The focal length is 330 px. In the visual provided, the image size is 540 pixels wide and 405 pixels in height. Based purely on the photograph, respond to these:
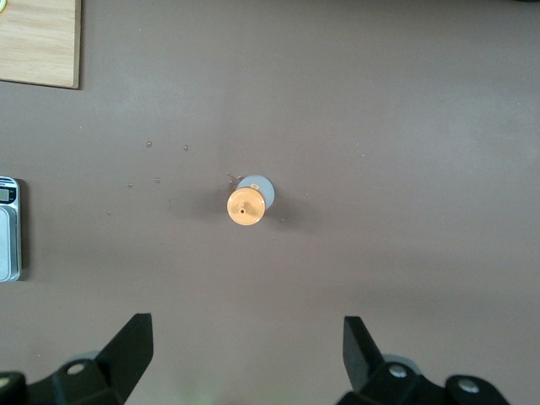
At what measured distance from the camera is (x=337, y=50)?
571 millimetres

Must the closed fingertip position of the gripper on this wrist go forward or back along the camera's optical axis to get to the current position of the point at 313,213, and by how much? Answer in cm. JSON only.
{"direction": "forward", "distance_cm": 45.0}

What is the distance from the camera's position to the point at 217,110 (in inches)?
23.27

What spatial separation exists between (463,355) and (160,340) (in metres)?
0.612

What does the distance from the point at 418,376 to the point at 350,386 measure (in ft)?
2.156

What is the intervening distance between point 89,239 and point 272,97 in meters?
0.445

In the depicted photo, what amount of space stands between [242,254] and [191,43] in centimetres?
39.5

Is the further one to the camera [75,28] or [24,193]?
[24,193]

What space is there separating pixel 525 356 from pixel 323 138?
23.28 inches

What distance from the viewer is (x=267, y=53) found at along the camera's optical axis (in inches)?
22.61

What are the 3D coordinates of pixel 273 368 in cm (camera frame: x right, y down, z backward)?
(0.3, 33.6, -66.4)

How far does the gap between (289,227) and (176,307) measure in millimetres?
278

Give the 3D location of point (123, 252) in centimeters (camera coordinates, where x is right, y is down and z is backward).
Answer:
(-29.0, 9.6, -63.6)

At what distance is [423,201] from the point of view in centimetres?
60.5

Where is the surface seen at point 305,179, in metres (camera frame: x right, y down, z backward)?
(0.061, -0.045, -0.605)

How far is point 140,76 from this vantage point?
0.586 meters

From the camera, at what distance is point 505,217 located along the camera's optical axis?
1.986ft

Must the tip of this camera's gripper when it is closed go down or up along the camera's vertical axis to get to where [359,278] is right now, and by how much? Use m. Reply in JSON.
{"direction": "down", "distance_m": 0.084}

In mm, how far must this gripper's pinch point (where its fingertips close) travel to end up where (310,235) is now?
464

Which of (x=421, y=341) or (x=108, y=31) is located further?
(x=421, y=341)

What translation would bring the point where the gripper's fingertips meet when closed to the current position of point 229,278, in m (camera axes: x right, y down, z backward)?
(-0.072, 0.087, -0.474)

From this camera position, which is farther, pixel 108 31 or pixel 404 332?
pixel 404 332

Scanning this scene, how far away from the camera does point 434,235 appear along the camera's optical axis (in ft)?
2.015

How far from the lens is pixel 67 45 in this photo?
0.567 metres

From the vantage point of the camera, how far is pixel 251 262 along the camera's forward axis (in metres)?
0.632
